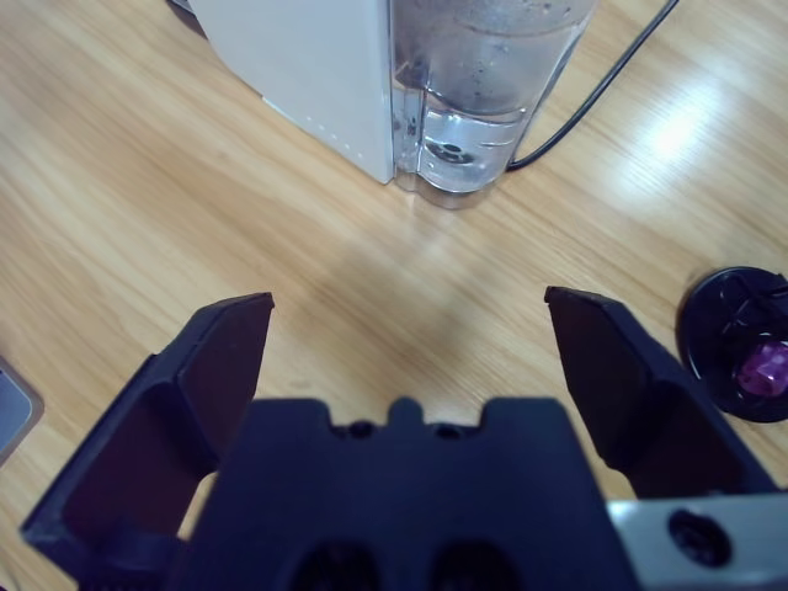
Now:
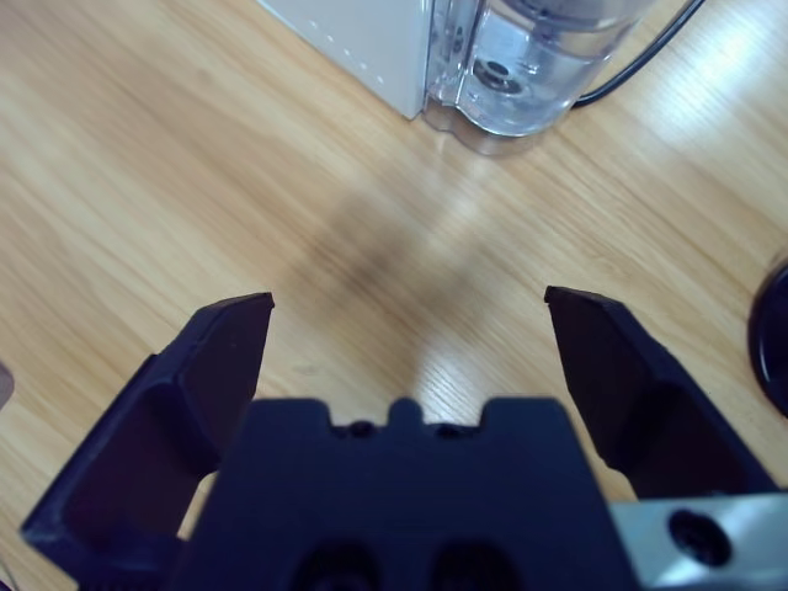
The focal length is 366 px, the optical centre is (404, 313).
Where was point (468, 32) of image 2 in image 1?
[419, 121]
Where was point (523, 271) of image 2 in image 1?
[483, 296]
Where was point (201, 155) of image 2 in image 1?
[219, 215]
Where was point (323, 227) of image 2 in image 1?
[316, 265]
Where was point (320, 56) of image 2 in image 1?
[314, 139]
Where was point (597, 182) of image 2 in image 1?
[536, 225]
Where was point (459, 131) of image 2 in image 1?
[423, 191]
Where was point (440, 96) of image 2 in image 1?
[405, 166]
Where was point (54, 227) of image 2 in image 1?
[93, 274]
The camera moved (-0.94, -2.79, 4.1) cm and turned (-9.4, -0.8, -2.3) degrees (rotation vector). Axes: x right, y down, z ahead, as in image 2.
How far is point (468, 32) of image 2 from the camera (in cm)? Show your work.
Match in image 1: (419, 121)
Lens distortion: small
With the camera's turn undone = (419, 121) rotated by (9.4, 0.8, 2.3) degrees = (436, 37)
Disparity in x = 436 − 468 = -32 px
Pixels from centre = 436 − 404 = 32 px
Depth = (focal length × move right − pixels from centre × move ahead) / disparity = (366 × (-0.94) − 32 × 4.1) / (-32) = (-344.04 − 131.2) / (-32) = -475.24 / (-32) = 14.9 cm
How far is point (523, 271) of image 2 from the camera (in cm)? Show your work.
Match in image 1: (483, 296)
Lens distortion: small
With the camera's turn undone = (483, 296) rotated by (9.4, 0.8, 2.3) degrees = (492, 238)
Disparity in y = 238 − 271 = -33 px
Pixels from centre = 238 − 313 = -75 px
Depth = (focal length × move down − pixels from centre × move ahead) / disparity = (366 × (-2.79) − (-75) × 4.1) / (-33) = (-1021.14 − (-307.5)) / (-33) = -713.64 / (-33) = 21.6 cm
